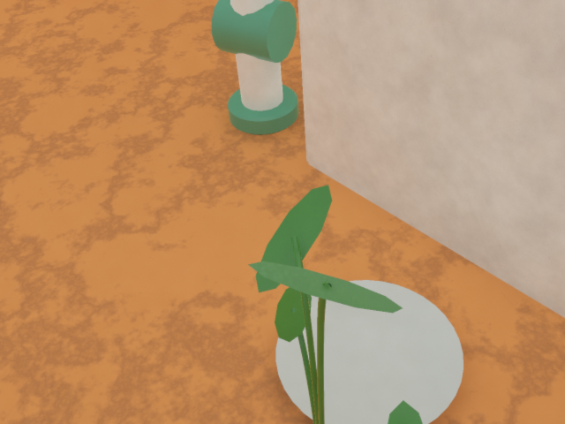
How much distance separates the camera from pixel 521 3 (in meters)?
0.567

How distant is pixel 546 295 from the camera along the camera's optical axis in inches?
28.85

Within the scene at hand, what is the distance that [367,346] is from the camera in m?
0.715

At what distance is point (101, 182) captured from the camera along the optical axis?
0.988 meters

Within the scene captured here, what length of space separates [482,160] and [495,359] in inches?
9.10

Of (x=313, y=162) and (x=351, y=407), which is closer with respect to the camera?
(x=351, y=407)

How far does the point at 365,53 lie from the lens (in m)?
0.758

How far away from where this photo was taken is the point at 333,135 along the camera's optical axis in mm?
895

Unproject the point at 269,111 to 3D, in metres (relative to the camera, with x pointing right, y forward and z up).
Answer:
(-0.022, 1.044, 0.173)

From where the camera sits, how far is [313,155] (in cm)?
96.0

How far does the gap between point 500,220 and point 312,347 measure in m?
0.442

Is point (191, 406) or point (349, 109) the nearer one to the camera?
point (191, 406)

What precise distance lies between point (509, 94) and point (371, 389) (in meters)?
0.352

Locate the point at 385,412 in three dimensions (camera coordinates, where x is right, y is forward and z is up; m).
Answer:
(0.110, 0.647, -0.215)

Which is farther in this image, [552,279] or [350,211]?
[350,211]

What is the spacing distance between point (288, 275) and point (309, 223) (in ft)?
0.297

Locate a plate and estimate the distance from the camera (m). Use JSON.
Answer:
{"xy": [378, 359], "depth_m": 0.700}

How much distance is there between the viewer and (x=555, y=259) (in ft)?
2.275
